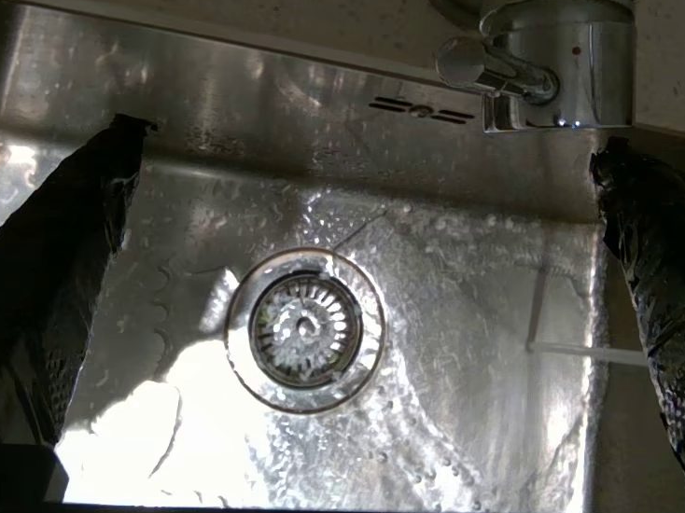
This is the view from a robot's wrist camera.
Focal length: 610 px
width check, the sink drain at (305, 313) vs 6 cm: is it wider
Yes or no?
Yes.
